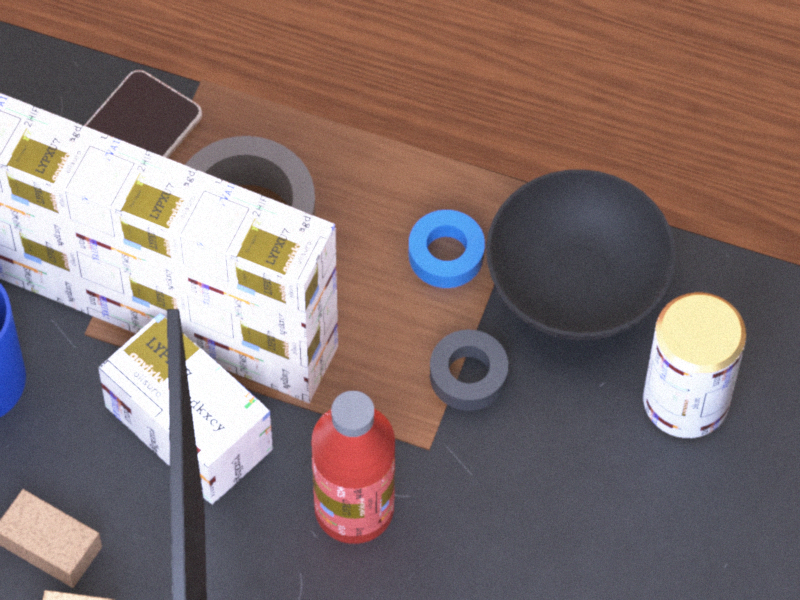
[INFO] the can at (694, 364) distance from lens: 2.19 m
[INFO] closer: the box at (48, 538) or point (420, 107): the box at (48, 538)
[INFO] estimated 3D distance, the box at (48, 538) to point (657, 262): 0.52 m
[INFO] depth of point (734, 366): 2.21 m
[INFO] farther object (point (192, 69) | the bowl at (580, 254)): point (192, 69)
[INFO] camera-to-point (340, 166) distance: 2.40 m
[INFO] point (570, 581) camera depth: 2.24 m
